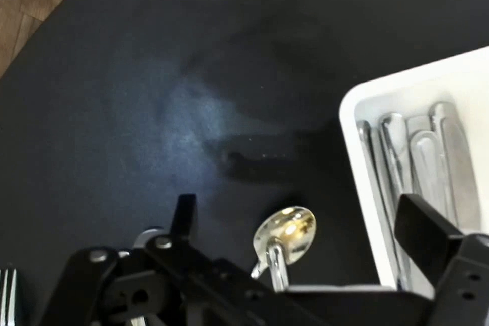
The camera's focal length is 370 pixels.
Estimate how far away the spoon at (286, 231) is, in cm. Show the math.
True size: about 5.4 cm
Edge pixels: (267, 267), (301, 206)
Size in pixels = sqrt((301 - 267)^2 + (267 - 206)^2) = 70 px
Depth = focal length * true size / size in pixels = 370 * 5.4 / 70 = 28.5 cm
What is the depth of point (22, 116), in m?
0.28
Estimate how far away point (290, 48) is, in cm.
26.6
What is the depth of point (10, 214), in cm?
29.7
